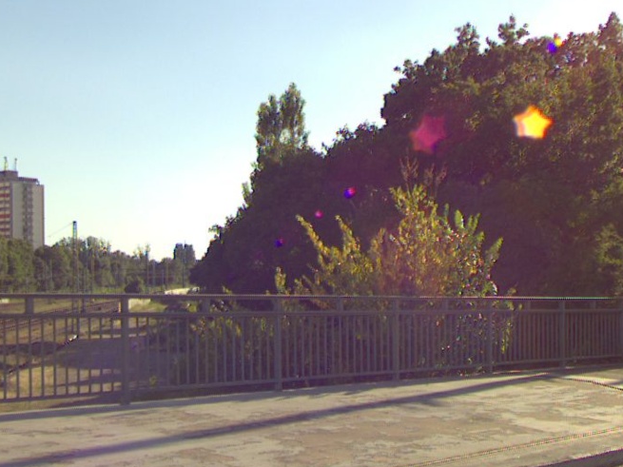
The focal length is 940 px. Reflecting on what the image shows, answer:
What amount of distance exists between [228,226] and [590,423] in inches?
759

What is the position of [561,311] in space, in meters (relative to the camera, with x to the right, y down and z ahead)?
(4.29, 1.32, 17.05)

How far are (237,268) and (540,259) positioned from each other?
38.8 feet

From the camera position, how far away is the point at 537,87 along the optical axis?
26070 mm

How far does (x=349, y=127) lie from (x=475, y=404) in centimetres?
1843

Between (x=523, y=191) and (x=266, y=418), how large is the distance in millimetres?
13522

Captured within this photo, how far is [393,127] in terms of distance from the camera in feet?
107

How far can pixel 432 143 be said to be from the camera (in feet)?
89.4

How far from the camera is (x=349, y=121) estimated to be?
28861mm

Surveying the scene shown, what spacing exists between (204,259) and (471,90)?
9.39 metres

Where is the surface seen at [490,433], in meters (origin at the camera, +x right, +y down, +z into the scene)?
(1.63, 1.77, 8.89)

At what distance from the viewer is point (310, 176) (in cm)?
2633

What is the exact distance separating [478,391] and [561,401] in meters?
1.22

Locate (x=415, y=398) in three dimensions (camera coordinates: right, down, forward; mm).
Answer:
(1210, 1902, 11455)

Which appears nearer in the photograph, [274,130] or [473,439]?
[473,439]

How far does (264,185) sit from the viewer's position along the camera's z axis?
27607 millimetres

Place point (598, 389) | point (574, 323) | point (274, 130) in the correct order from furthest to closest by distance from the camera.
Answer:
point (274, 130) → point (574, 323) → point (598, 389)

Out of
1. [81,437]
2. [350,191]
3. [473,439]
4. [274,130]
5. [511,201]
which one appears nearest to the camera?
[81,437]

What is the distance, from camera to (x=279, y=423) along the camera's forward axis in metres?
9.04

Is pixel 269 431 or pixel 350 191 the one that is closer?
pixel 269 431

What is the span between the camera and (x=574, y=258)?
20.6 meters

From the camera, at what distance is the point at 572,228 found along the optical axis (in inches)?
883

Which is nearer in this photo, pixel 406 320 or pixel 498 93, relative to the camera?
pixel 406 320
